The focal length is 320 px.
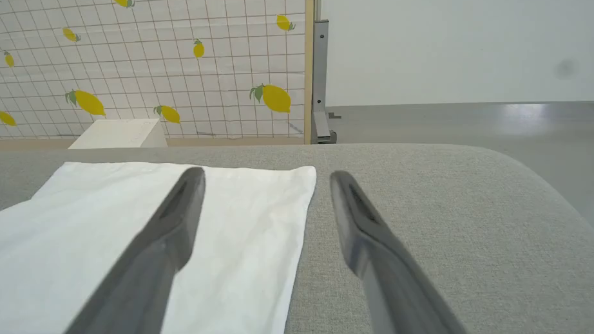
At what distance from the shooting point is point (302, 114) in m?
0.95

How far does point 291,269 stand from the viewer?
28.7 centimetres

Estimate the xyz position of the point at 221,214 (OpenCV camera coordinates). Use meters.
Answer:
(-0.079, 0.050, 0.325)

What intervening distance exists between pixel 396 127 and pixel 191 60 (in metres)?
0.74

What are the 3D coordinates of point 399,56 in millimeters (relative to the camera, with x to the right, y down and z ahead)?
(318, -349, 1020)

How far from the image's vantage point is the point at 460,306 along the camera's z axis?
278mm

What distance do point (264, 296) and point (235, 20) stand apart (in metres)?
0.72

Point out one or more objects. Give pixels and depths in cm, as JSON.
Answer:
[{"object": "garment", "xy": [57, 228], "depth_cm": 29.4}]

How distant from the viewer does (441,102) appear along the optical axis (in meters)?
1.13

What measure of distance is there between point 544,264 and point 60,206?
19.18 inches

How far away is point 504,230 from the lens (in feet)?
1.14

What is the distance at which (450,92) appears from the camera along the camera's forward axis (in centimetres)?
110.3

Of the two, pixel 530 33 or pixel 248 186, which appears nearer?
pixel 248 186

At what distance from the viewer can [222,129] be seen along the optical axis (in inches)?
38.81

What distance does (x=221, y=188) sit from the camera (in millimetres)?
361

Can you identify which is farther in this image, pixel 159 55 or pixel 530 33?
pixel 530 33

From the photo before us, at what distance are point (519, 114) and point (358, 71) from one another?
0.64 metres

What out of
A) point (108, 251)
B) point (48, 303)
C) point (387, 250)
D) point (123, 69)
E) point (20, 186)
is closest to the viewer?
point (387, 250)
